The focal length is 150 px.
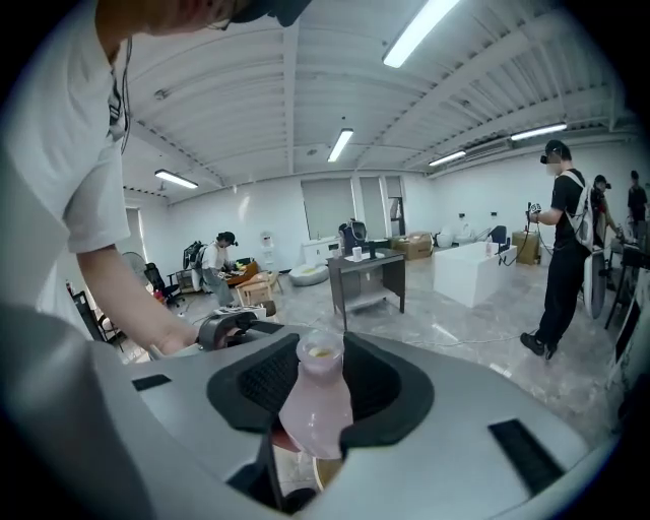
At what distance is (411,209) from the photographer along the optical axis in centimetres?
474.3

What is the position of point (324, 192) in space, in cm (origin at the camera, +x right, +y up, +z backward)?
(4.0, 195.5, -437.0)

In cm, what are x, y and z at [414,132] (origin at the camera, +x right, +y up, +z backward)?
(195.0, 266.4, -241.7)

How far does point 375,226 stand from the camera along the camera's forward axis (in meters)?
4.779

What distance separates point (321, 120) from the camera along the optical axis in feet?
6.648

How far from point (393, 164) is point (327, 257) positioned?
12.249ft

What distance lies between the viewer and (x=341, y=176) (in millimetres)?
4363

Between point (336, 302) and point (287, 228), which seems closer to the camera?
point (336, 302)

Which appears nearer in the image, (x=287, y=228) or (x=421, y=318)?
(x=421, y=318)

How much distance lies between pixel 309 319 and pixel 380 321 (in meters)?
0.917

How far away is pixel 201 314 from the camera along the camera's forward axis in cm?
234.6

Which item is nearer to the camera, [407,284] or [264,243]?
[407,284]

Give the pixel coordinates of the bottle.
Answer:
(317, 401)

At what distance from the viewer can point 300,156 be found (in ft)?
10.703

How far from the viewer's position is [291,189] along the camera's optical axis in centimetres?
412.0

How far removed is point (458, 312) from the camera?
1.410 m

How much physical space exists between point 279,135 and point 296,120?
0.484 meters

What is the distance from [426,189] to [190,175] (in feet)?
23.511
